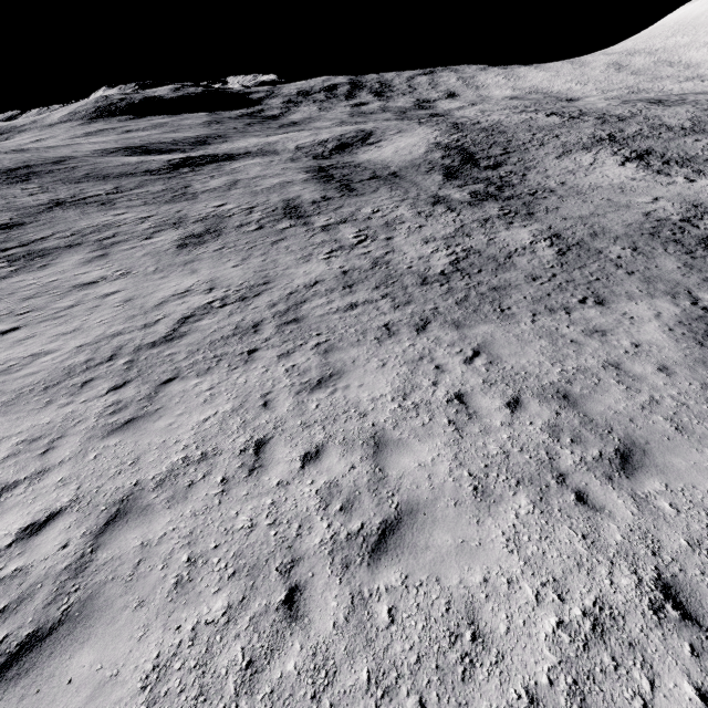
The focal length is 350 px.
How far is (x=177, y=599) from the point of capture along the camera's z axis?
4.12m

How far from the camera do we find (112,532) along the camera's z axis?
498 cm

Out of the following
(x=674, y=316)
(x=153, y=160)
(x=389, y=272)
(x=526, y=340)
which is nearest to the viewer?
(x=526, y=340)

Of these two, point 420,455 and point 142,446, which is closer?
point 420,455

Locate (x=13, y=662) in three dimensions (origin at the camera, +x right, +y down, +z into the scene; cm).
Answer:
(-352, 319, 366)

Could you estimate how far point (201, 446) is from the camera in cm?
652

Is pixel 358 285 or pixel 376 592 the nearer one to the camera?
pixel 376 592

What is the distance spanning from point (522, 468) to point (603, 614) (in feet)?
6.92

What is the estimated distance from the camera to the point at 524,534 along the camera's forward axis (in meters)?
4.54

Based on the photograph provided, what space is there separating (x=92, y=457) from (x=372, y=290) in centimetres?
1033

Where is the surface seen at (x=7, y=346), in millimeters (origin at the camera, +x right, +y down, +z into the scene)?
(-11182, -232, 11414)

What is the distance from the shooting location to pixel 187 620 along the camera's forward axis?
3910 millimetres

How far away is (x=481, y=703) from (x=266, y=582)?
2.46 metres

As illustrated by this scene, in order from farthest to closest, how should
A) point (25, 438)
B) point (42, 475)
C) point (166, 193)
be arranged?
point (166, 193), point (25, 438), point (42, 475)

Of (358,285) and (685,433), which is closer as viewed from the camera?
(685,433)

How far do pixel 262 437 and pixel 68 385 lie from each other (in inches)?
239

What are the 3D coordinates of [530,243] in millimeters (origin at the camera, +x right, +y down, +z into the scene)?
(9369, -5845, 18797)

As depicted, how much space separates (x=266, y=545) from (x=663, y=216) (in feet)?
101

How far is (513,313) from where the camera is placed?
456 inches

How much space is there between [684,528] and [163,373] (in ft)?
34.2

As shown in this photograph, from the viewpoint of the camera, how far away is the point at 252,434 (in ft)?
22.1

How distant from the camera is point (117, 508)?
5363 millimetres

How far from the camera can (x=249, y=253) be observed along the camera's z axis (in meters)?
19.2
